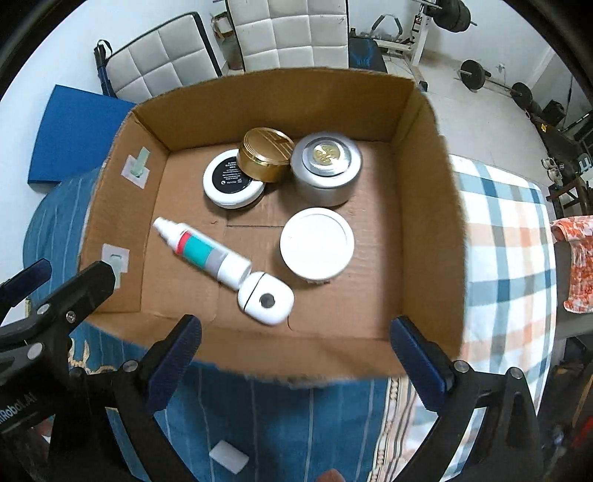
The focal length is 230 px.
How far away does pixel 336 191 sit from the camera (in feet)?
0.685

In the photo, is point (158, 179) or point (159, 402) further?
point (158, 179)

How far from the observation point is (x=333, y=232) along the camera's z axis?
0.695 feet

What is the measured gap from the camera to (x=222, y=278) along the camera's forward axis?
0.729ft

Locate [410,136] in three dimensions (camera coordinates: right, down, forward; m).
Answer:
(0.124, -0.126, 0.201)

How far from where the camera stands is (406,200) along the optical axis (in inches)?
8.87

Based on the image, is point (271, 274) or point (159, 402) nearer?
point (159, 402)

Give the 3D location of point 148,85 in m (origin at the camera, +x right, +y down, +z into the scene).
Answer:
(-0.520, -0.597, 0.521)

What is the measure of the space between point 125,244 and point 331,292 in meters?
0.246

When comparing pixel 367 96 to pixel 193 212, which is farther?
pixel 193 212

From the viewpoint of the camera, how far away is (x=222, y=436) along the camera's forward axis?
0.657ft

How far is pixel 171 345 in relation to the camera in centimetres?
7.5

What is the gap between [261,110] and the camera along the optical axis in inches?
8.51

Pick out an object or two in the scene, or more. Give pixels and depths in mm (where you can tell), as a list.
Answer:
- spray bottle [202, 253]: 226 mm
- small white block [228, 456]
- gold-lidded jar [265, 154]: 222 mm
- silver tin [326, 168]: 204 mm
- black-topped white jar [230, 181]: 237 mm
- small white case [266, 302]: 219 mm

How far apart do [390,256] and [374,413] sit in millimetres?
177

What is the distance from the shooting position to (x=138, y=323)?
19.2 centimetres

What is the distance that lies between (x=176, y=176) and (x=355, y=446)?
16.29 inches

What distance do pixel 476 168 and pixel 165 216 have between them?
1.496 feet
